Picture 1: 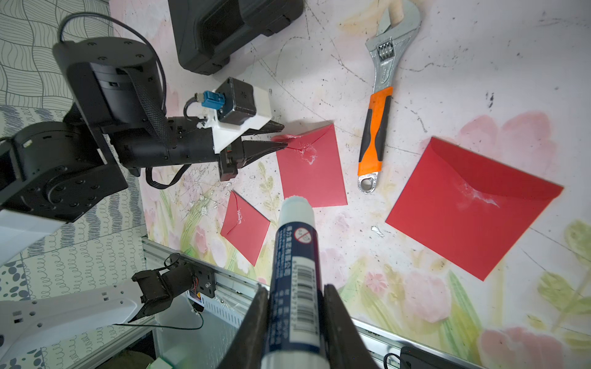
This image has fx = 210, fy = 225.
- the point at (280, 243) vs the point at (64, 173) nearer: the point at (280, 243)
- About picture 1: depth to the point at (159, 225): 64.2cm
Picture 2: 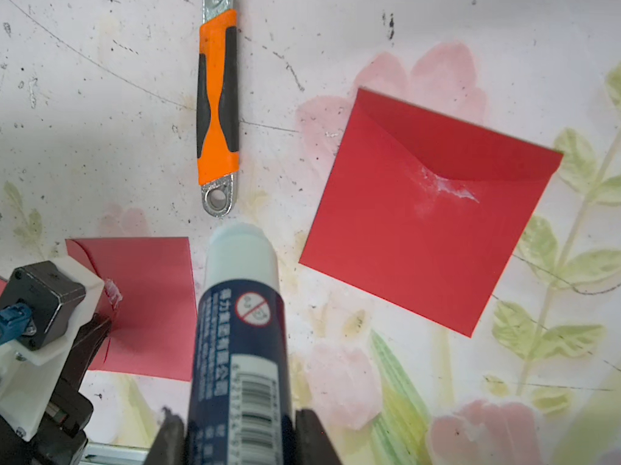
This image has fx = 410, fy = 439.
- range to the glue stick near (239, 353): 9.2cm
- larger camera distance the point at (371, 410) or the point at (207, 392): the point at (371, 410)
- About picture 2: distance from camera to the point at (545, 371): 27.5cm
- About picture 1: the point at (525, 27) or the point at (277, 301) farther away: the point at (525, 27)
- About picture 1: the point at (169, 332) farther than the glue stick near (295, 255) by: 60.4cm
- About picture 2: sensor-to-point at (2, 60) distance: 27.1cm
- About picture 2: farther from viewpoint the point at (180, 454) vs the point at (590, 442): the point at (590, 442)
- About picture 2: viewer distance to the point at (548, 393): 27.8cm
